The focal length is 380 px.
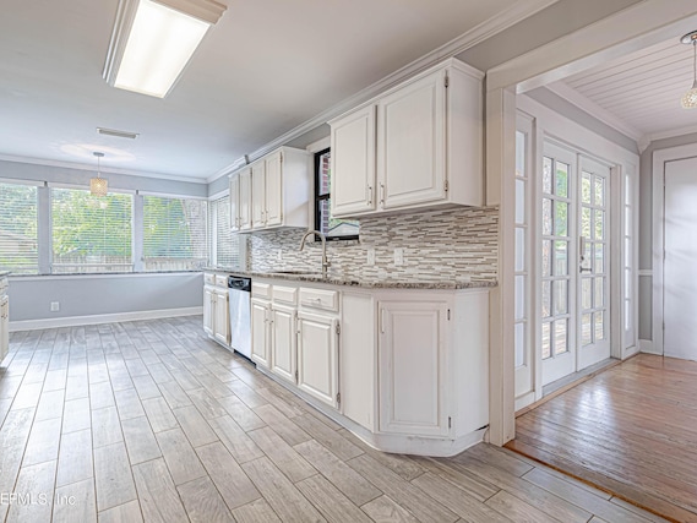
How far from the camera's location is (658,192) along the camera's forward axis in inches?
163

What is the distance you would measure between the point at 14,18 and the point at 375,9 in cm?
208

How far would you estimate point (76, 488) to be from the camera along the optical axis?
5.53 ft

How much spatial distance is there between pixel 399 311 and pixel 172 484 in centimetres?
140

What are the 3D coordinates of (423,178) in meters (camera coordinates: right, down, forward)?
(0.43, -0.49, 2.21)

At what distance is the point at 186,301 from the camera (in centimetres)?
652

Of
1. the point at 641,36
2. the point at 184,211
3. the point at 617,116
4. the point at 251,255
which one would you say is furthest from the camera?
the point at 184,211

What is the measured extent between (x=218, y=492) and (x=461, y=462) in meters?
1.22

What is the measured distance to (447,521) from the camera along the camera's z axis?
1.54 m

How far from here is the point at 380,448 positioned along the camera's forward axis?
2.10 meters

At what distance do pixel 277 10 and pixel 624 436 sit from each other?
3195 millimetres

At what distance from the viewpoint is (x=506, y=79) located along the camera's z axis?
216 cm

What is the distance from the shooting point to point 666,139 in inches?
161

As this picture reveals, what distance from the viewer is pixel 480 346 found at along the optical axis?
85.7 inches

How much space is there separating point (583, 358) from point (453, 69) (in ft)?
9.25

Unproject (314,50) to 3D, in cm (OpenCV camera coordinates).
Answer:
(-24, -141, 251)

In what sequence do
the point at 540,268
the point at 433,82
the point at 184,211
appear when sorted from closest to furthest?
the point at 433,82, the point at 540,268, the point at 184,211

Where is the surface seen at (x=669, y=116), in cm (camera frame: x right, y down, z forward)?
(302, -137, 369)

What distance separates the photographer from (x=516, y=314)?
261 centimetres

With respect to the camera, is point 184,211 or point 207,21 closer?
point 207,21

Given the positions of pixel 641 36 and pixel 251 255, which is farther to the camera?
pixel 251 255

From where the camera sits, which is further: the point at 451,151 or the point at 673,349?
the point at 673,349

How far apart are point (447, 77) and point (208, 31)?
4.78 ft
